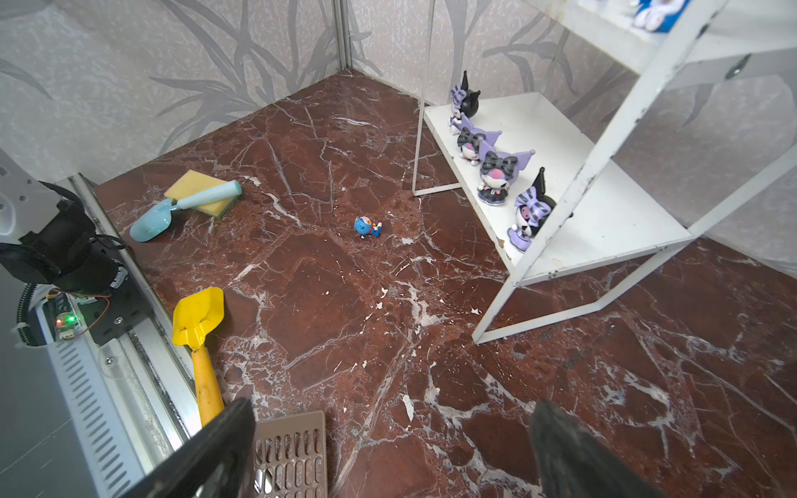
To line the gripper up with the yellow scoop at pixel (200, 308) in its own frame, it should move 26 cm left and 16 cm down.
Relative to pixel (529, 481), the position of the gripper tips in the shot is higher.
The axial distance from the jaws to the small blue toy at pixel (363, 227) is 38 cm.
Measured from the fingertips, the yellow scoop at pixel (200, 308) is 40 cm away.
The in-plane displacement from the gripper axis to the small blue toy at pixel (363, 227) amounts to 4 cm left and 9 cm down.
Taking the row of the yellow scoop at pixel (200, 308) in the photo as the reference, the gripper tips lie below it.
